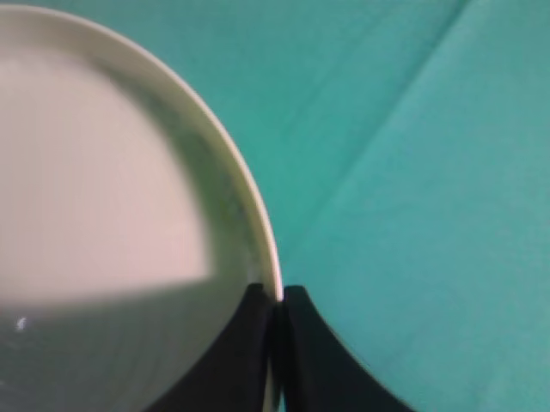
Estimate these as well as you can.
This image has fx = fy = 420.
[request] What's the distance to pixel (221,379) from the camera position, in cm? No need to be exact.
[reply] 7
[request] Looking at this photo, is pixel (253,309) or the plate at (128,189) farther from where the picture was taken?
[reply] plate at (128,189)
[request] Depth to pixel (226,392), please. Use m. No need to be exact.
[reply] 0.07
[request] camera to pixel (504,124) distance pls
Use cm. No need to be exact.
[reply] 19
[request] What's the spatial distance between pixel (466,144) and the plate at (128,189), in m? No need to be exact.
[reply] 0.14
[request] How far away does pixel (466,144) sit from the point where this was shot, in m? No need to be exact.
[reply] 0.18
